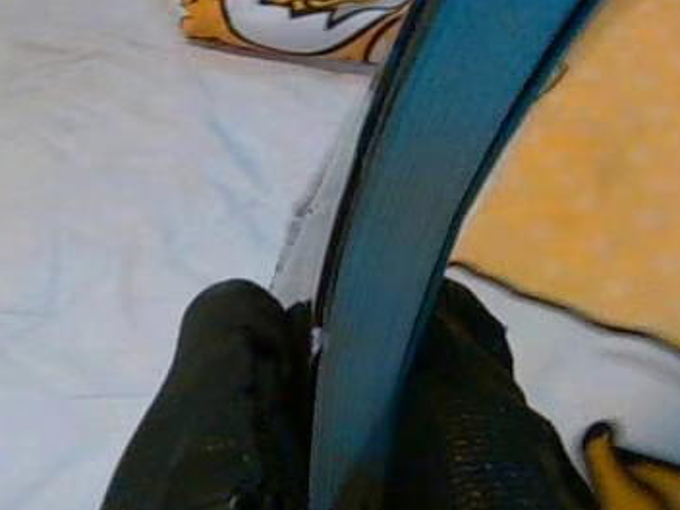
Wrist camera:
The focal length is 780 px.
| viewer distance to pixel (422, 447) | 6.4 cm |
| pixel (286, 122)/pixel (648, 255) closer to camera | pixel (648, 255) |
| point-to-point distance pixel (422, 447)–pixel (286, 122) | 53.2 cm |
| pixel (26, 497) behind pixel (319, 505) (depth) | 26.2 cm |
| nearer the camera, pixel (87, 277) or pixel (412, 460) | pixel (412, 460) |
